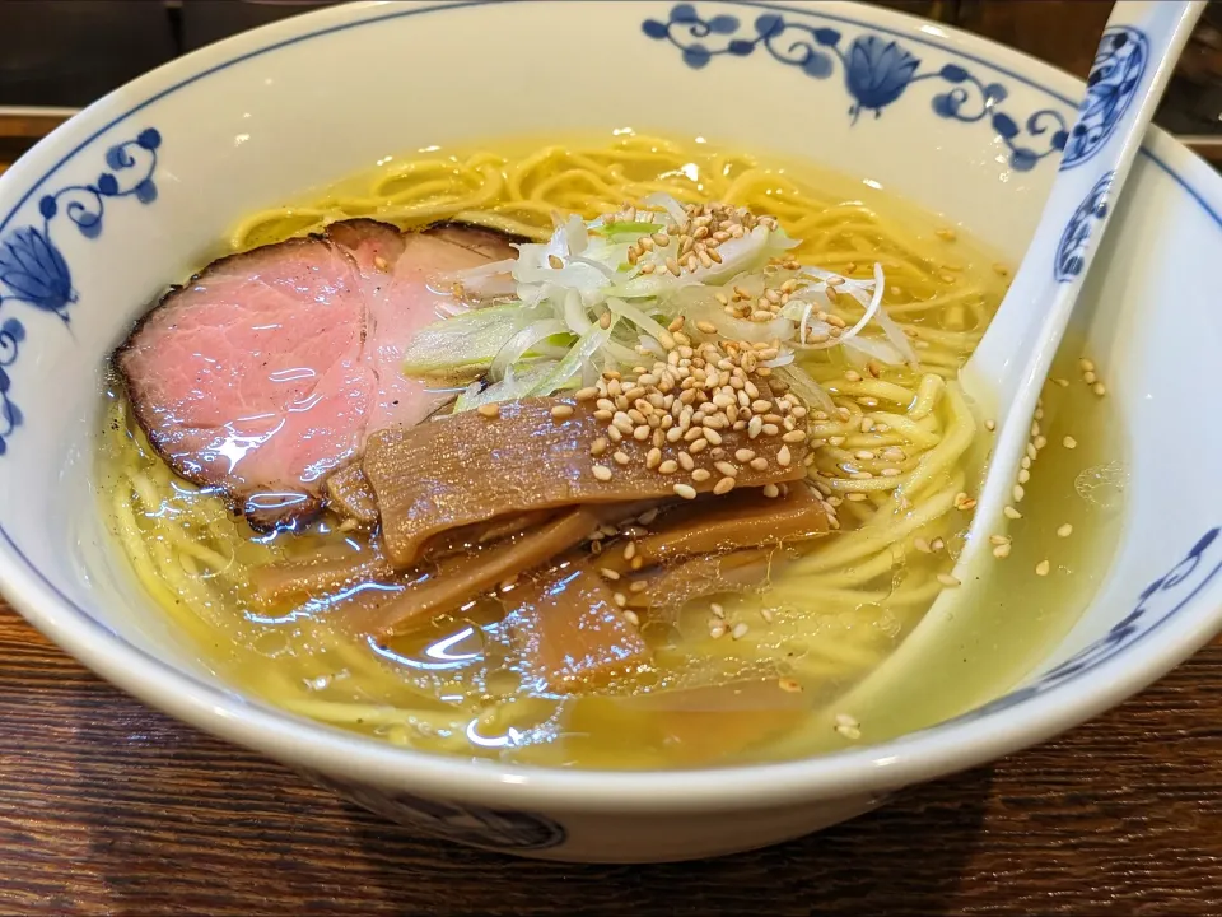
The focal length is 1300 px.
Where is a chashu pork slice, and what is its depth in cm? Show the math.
Pixel: (290, 357)
Opposite edges: (161, 452), (489, 231)
Size in the image = √((489 - 161)² + (452 - 231)²) = 396 px
Physical size ≈ 6.8 cm
Depth = focal length × physical size / size in the image = 1300 × 6.8 / 396 = 22.3 cm
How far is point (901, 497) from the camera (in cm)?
21.5
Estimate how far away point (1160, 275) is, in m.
0.218
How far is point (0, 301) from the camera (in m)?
0.196
